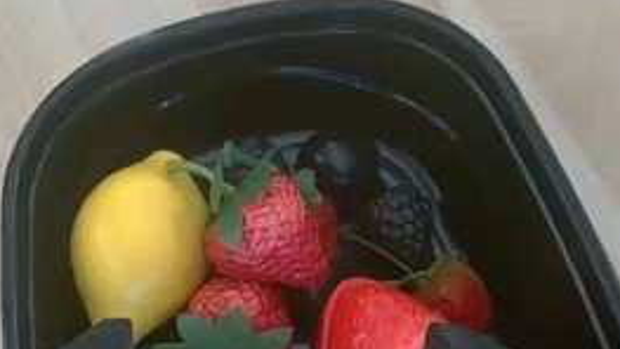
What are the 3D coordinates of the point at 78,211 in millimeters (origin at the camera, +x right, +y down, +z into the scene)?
(-71, 11, 229)

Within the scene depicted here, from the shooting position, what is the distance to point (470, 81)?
23.9cm

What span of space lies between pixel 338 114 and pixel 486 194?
5.6 cm

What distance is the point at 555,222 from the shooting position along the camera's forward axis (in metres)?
0.216

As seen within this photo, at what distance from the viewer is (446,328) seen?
0.110 meters

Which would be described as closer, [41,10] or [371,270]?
[371,270]

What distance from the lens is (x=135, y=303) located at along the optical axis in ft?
0.710

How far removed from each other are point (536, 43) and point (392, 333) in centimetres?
13.9

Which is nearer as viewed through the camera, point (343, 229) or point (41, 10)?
point (343, 229)

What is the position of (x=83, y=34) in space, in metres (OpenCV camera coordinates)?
(-0.089, -0.055, 0.298)

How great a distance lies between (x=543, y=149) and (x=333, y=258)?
0.066m

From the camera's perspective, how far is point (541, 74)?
289mm

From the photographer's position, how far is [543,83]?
0.287 m

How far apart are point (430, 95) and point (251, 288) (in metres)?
0.084

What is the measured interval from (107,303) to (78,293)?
1.3 cm

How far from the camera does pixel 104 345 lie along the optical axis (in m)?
0.094

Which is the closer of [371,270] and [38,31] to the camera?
[371,270]

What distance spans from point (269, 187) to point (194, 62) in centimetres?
5.4

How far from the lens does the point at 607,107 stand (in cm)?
28.3

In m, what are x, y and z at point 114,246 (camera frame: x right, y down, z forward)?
(-0.057, 0.021, 0.217)

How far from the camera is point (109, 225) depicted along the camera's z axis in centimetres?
21.9
